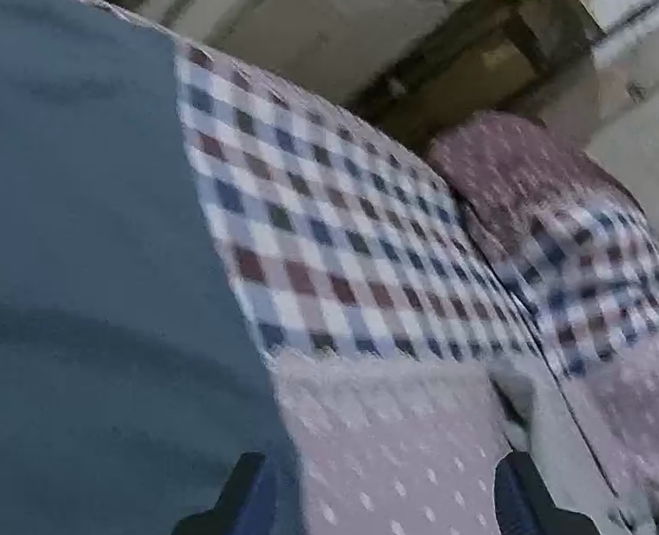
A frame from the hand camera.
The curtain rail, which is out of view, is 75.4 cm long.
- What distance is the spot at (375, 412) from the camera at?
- That's 0.318 m.
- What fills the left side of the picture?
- Plain blue-grey fabric
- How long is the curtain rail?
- The curtain rail is 75.4 cm long.
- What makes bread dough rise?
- Yeast
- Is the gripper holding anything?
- Nothing is clearly held between the gripper's fingers.
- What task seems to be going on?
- The robot seems to be handling or arranging fabric, perhaps bedding.
